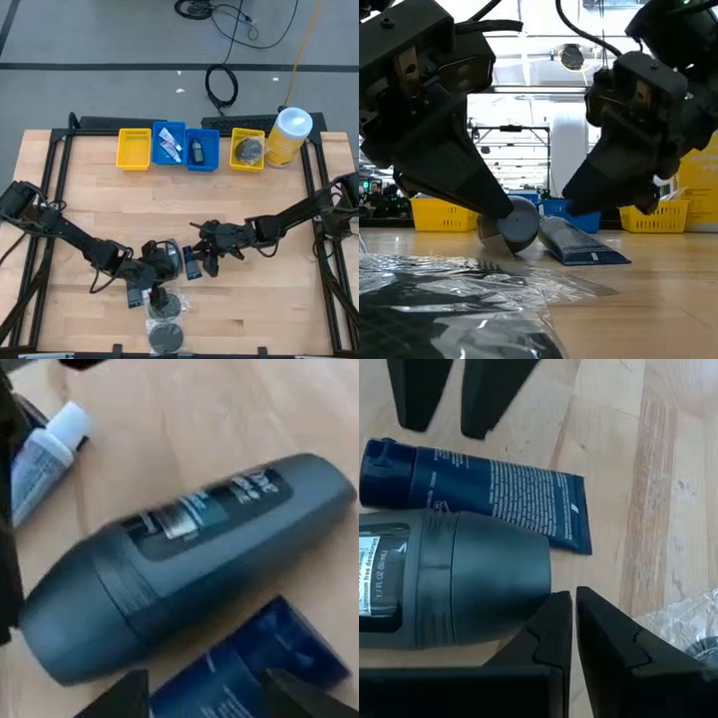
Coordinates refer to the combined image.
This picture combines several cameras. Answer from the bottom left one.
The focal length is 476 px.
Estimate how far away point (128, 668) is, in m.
0.171
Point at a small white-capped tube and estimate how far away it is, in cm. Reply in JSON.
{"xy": [46, 457], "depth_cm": 22.6}
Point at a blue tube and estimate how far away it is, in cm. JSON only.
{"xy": [221, 708], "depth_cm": 12.3}
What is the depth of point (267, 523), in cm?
14.3
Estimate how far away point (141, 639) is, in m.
0.141
